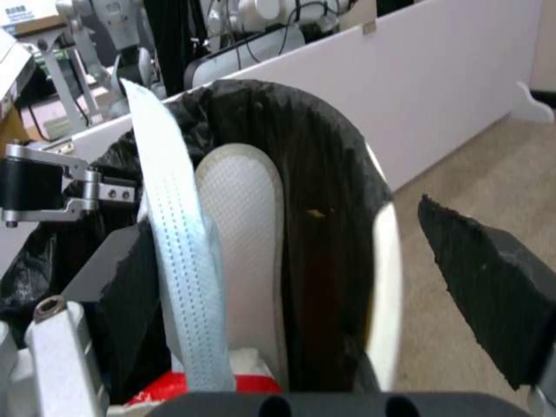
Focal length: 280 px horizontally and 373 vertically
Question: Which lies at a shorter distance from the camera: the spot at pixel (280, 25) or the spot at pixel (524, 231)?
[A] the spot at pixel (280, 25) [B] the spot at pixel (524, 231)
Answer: [B]

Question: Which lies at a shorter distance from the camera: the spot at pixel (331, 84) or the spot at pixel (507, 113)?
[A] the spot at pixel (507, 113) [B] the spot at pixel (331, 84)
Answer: [B]

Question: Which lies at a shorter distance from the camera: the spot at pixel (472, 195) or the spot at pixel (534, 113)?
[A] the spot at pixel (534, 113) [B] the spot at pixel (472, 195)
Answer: [B]

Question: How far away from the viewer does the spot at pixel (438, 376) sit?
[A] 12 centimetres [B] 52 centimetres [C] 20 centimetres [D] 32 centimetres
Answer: [B]

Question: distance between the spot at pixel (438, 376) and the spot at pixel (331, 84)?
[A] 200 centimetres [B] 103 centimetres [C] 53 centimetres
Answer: [C]

